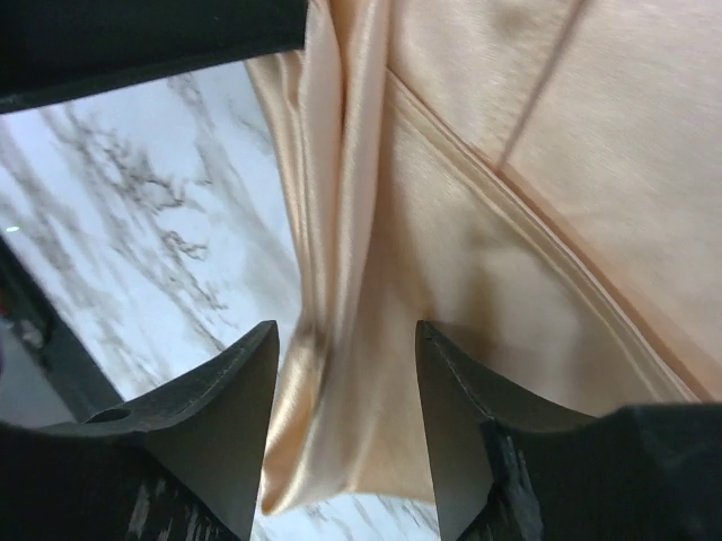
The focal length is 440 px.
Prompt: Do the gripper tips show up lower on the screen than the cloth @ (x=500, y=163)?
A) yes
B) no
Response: A

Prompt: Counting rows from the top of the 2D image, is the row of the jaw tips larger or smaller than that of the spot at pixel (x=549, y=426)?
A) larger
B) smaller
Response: B

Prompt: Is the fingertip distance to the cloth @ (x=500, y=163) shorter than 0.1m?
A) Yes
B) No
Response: A

